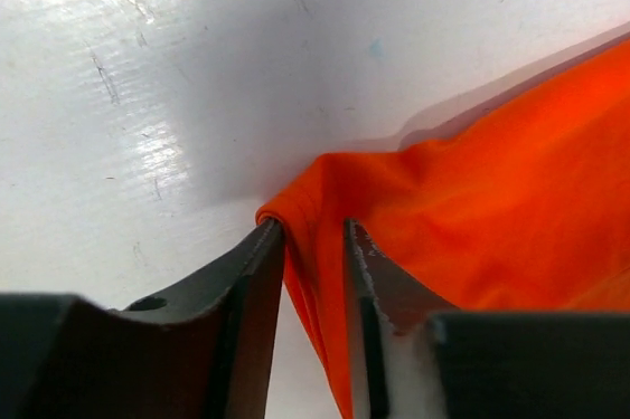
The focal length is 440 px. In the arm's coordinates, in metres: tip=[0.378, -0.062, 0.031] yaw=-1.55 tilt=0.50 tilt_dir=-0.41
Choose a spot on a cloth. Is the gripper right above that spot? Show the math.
Cloth: at (552, 207)
Where the gripper would land: (307, 208)
Gap right in the picture: about 0.105 m
Gap up in the picture: about -0.011 m
Picture right, in the arm's axes = (cos(yaw), sin(yaw)) = (cos(-1.55), sin(-1.55)) = (0.021, -1.000)
Picture up, in the arm's axes = (-sin(yaw), cos(yaw)) = (1.000, 0.021)
Move = gap right * picture right + gap up * picture up = 0.105 * (0.021, -1.000) + (-0.011) * (1.000, 0.021) = (-0.009, -0.105) m
Target = tip + move = (0.378, -0.062) + (-0.009, -0.105) = (0.369, -0.167) m
Distance to move = sqrt((-0.009)^2 + (-0.105)^2) = 0.105 m
Lined up (within 0.02 m)? 0.105 >= 0.02, so no
